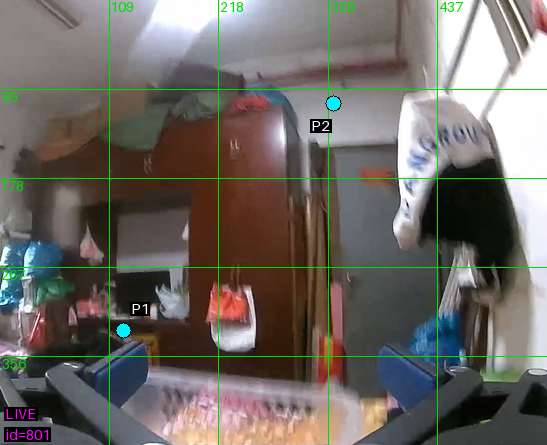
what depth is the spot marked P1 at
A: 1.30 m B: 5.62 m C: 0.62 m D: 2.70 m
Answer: D
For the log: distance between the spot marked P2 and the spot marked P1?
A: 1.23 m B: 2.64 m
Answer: B
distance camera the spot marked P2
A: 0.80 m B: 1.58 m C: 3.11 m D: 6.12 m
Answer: C
